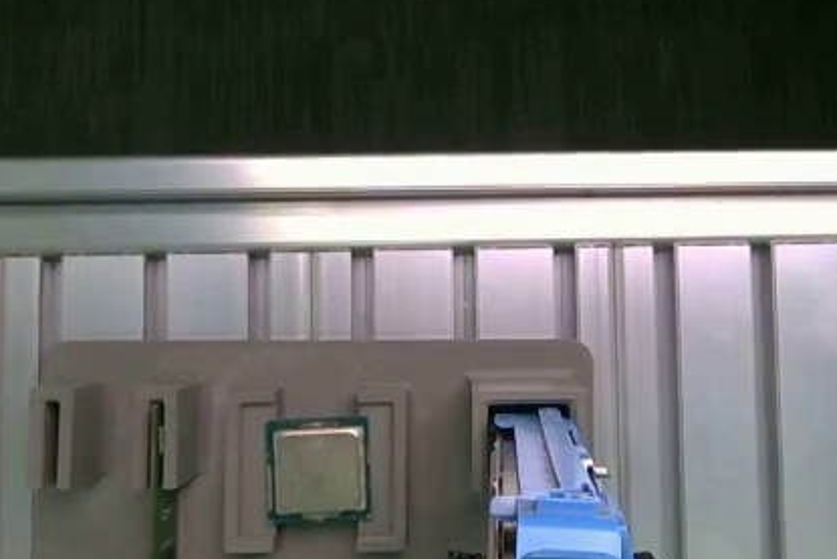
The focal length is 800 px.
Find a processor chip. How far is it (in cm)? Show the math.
Position in the image: (315, 475)
Endpoints: (315, 419), (319, 524)
Size in the image = √((319 - 315)² + (524 - 419)²) = 105 px
Actual size ≈ 3.8 cm
Distance from the camera = focal length · actual size / size in the image = 800 · 3.8 / 105 = 29.0 cm
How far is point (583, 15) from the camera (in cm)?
116.8
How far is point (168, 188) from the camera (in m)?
0.307
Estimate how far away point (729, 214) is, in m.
0.322
